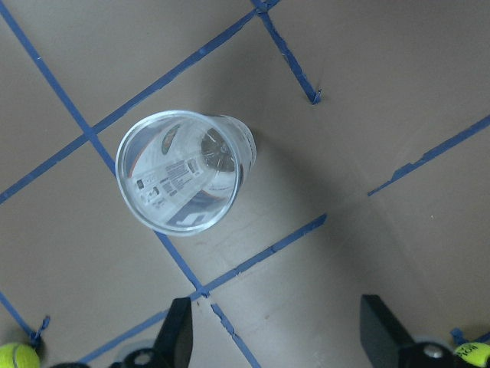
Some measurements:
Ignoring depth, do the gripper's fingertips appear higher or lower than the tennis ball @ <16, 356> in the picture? higher
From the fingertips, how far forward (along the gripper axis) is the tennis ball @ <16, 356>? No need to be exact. 27 centimetres
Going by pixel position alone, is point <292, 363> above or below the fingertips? below
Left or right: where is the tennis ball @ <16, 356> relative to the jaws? left
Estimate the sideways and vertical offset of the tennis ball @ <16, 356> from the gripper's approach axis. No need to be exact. 31 centimetres left; 19 centimetres down
